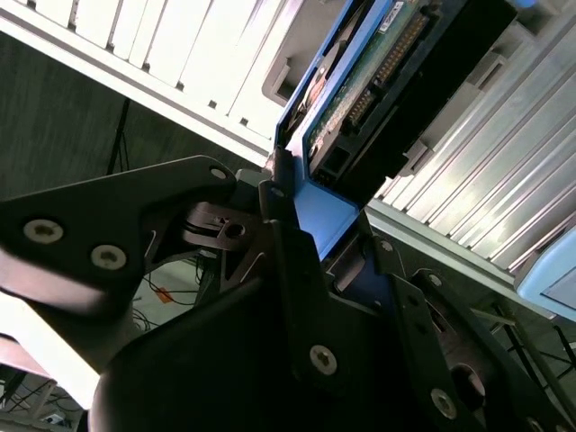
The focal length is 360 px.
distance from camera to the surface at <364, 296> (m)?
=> 0.110m
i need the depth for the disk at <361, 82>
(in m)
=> 0.122m
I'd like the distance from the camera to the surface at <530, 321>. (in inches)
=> 65.8in
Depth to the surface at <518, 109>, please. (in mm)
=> 395mm
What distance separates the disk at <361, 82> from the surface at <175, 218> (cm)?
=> 7.7cm
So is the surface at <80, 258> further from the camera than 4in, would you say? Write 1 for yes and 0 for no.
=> 0
